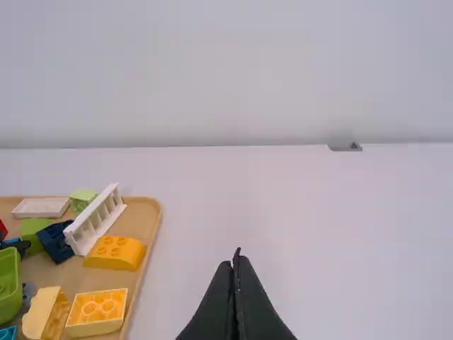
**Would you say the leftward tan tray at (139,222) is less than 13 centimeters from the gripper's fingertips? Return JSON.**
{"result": false}

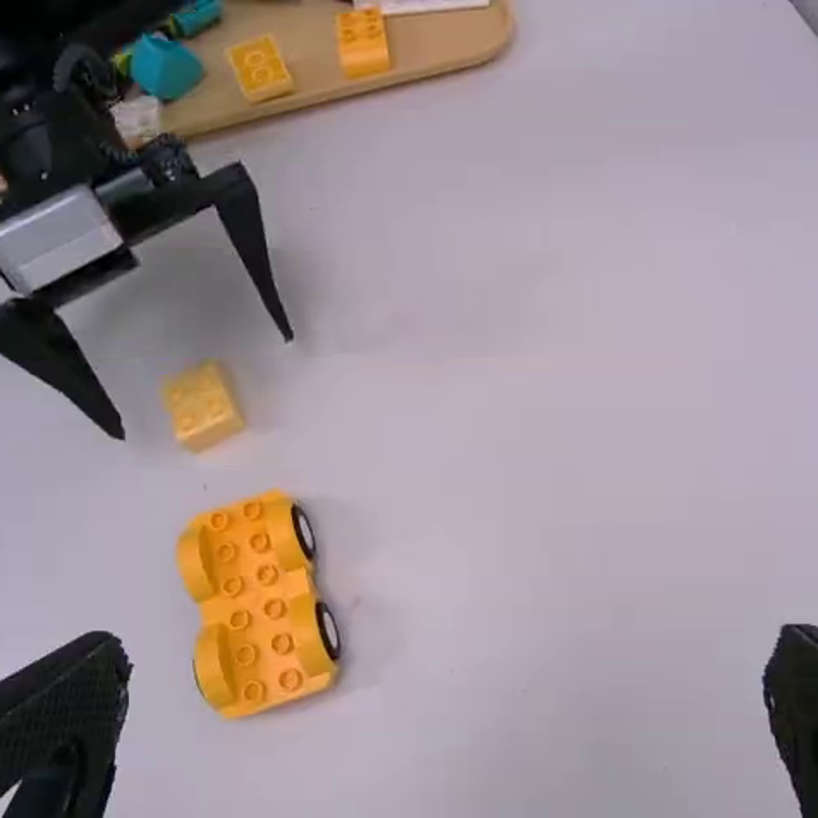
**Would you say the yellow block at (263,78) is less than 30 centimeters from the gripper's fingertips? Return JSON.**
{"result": false}

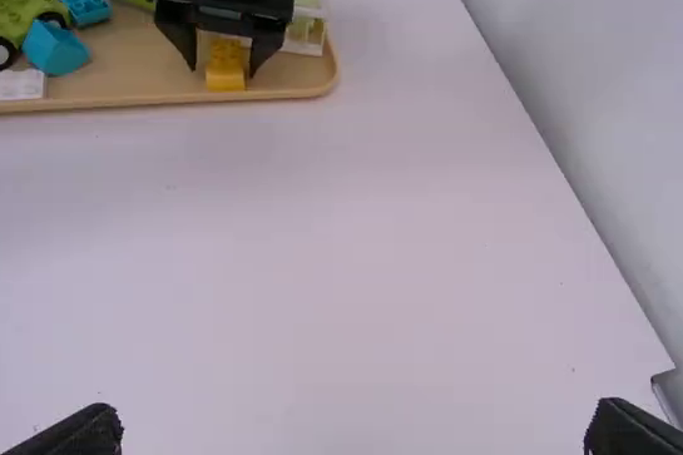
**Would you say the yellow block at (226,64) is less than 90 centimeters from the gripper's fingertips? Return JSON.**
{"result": true}

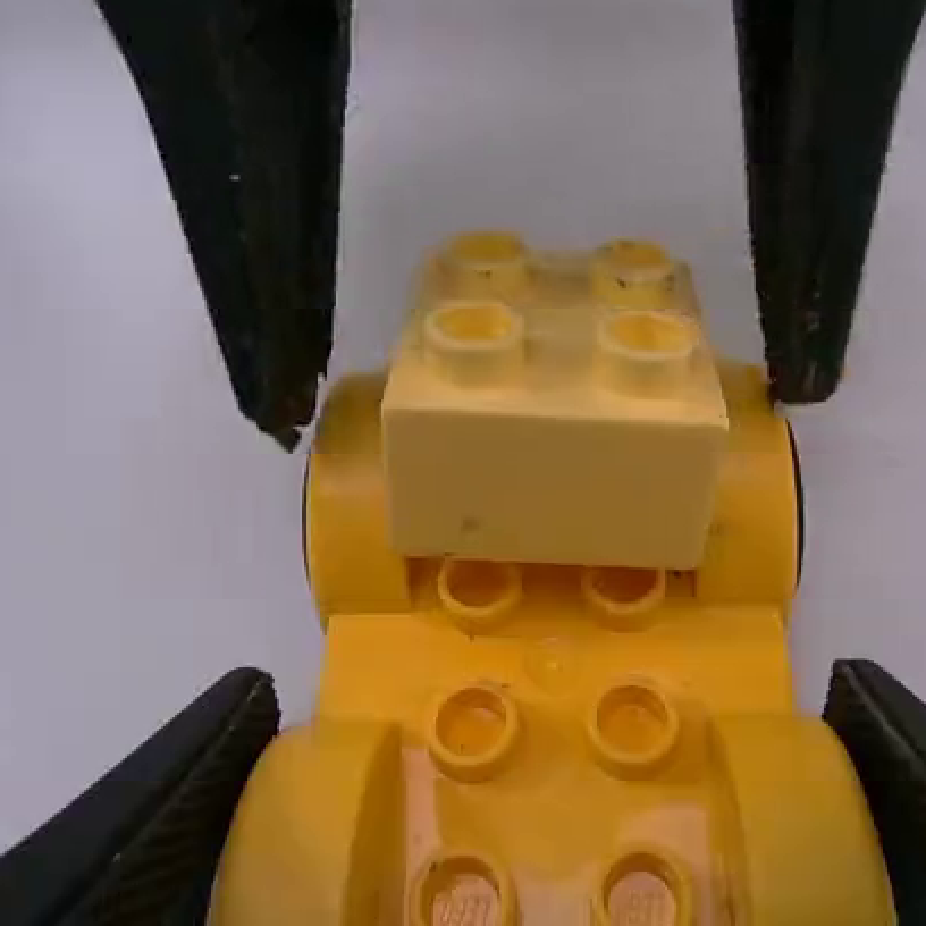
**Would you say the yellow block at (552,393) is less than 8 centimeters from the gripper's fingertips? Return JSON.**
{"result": true}

